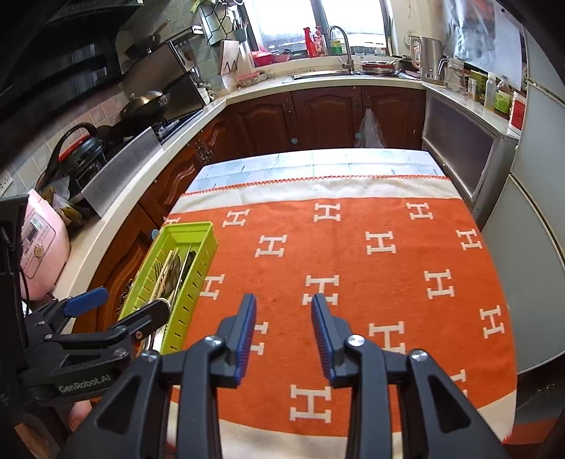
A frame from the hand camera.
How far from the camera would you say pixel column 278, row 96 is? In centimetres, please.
93.2 centimetres.
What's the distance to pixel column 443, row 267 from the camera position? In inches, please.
10.1 inches.
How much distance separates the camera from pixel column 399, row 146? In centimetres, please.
103.6 centimetres.
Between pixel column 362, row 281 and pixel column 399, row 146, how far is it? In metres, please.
1.131 metres.
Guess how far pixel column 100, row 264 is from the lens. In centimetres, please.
35.8 centimetres.
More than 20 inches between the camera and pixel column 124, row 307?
No.
